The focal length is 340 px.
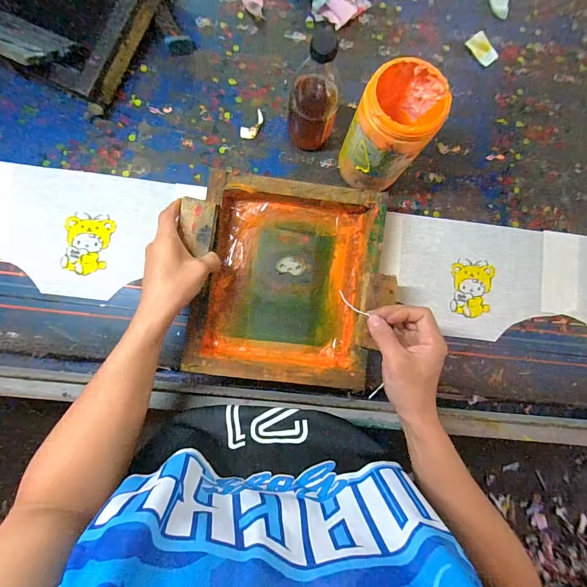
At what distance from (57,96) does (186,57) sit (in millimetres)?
201

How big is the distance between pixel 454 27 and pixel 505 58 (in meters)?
0.098

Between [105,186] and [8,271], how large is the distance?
0.588ft

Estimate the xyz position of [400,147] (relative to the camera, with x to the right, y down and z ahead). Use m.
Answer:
(0.124, -0.169, 0.398)

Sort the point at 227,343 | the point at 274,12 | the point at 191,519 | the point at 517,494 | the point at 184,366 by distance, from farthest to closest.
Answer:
the point at 517,494
the point at 274,12
the point at 227,343
the point at 184,366
the point at 191,519

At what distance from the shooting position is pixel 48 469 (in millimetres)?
322

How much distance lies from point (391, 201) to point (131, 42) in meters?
0.446

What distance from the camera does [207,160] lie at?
524 millimetres

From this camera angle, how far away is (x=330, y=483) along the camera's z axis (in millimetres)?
361

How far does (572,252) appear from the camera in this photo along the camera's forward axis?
543 mm

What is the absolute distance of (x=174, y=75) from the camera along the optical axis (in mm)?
531

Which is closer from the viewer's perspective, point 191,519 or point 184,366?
point 191,519

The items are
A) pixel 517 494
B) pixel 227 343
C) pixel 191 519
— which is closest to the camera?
pixel 191 519

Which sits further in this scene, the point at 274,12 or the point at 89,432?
the point at 274,12

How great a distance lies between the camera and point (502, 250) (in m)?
0.537

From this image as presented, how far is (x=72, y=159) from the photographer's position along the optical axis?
0.510 meters

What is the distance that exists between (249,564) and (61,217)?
497 mm

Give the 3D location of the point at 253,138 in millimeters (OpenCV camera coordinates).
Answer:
(-61, -240, 534)

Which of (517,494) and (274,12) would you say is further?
(517,494)

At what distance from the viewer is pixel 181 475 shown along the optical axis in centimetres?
29.5

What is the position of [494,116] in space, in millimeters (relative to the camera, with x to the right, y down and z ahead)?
(328, -289, 562)

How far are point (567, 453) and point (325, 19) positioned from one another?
1812mm

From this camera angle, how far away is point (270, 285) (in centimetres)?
51.1
